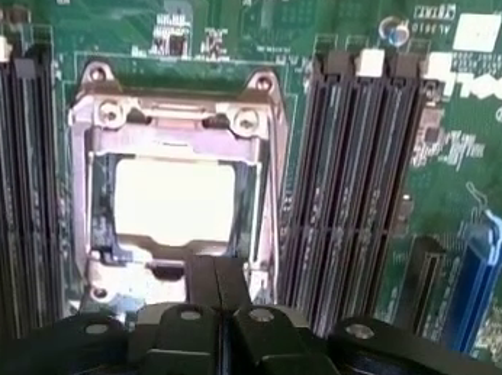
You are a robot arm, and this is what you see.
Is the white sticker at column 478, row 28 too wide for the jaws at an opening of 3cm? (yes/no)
No.
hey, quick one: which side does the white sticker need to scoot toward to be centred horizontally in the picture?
Left.
